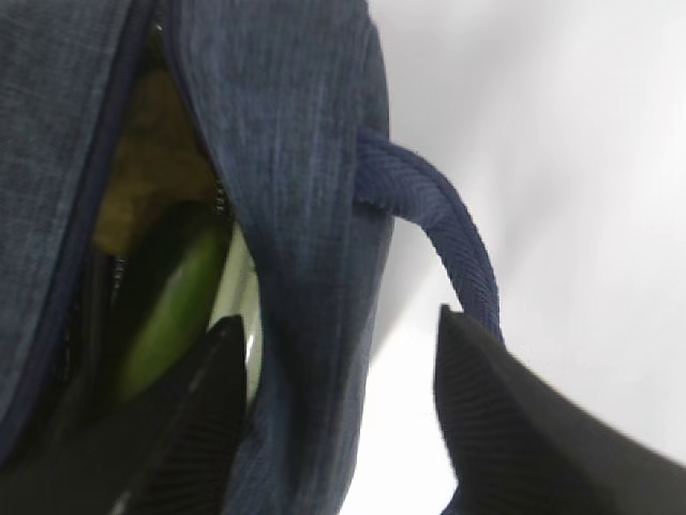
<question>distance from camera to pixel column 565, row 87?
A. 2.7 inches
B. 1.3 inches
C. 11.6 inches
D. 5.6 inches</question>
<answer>C</answer>
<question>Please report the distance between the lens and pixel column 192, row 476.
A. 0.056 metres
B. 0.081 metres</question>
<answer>B</answer>
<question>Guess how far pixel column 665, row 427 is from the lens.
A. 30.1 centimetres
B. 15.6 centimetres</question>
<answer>A</answer>
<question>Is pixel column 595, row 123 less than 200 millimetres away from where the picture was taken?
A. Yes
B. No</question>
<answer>B</answer>
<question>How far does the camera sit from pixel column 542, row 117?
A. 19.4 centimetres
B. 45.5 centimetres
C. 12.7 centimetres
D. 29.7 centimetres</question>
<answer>D</answer>
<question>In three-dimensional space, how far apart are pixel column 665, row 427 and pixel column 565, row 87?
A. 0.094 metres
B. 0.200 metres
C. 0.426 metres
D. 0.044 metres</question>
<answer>B</answer>
